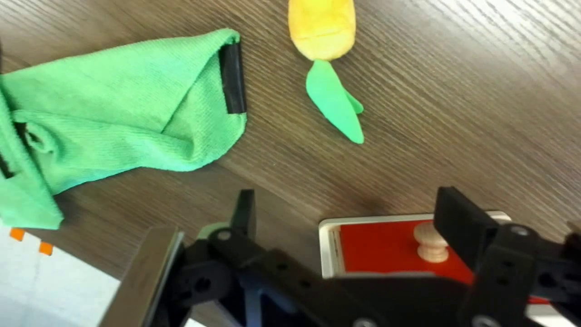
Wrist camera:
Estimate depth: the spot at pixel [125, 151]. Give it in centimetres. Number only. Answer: 25.2
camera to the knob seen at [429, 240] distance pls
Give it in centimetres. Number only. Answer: 22.0
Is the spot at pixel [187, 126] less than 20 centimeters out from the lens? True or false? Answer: False.
